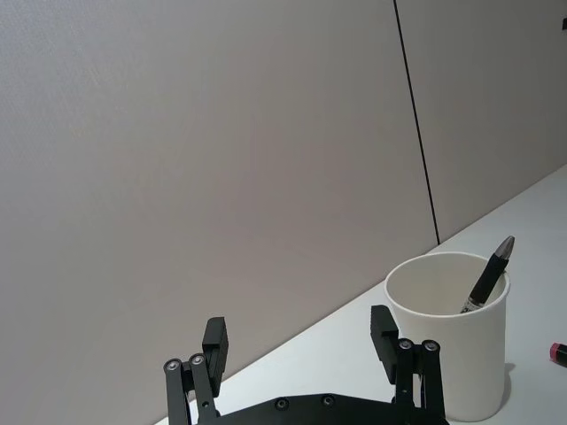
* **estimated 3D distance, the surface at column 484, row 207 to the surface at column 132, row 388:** 55.4 centimetres
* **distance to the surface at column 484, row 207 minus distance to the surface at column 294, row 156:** 17.2 centimetres
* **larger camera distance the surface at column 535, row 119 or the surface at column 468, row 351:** the surface at column 535, row 119
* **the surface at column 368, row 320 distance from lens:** 41.0 centimetres
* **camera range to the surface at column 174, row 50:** 31.9 centimetres
